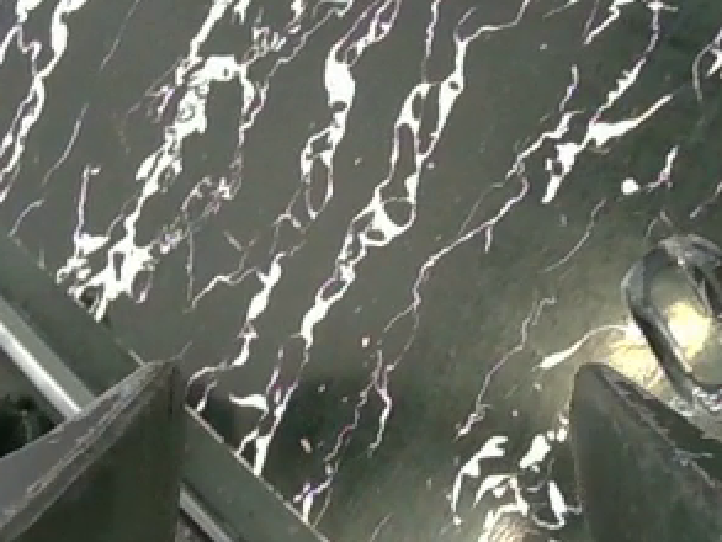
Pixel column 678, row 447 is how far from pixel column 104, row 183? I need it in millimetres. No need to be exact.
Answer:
Approximately 481 mm.
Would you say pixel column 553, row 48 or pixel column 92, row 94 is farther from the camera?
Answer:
I think pixel column 92, row 94.
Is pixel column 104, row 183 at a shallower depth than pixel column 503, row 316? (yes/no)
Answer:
no
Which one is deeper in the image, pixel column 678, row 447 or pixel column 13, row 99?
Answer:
Pixel column 13, row 99, I'd say.
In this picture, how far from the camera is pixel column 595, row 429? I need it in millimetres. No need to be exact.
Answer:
Its depth is about 132 mm.
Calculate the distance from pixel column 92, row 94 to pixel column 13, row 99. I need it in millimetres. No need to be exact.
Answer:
Just about 73 mm.
